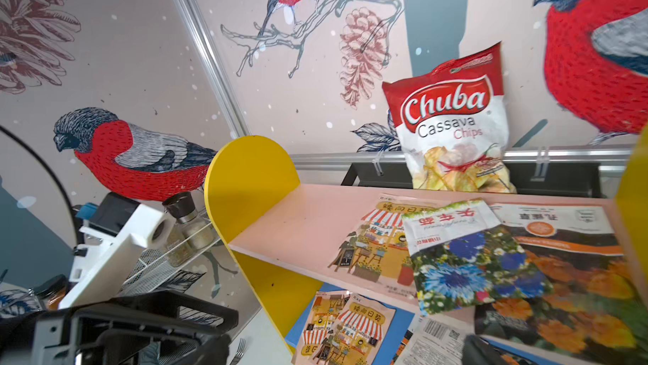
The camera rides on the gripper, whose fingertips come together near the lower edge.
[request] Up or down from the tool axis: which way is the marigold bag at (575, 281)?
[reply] down
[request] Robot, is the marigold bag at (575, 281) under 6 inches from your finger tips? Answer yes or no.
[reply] no
